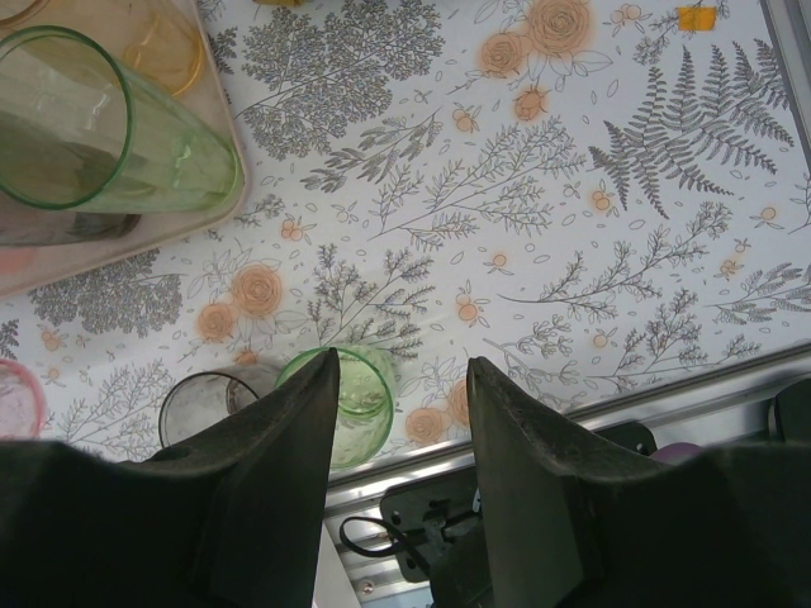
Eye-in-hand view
How far away along the pointing direction is the tray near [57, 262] from the gripper fingertips?
1. 4.5 inches
2. 7.5 inches
2.
The tray sits on which side of the fingers, left or right?
1. right
2. left
2.
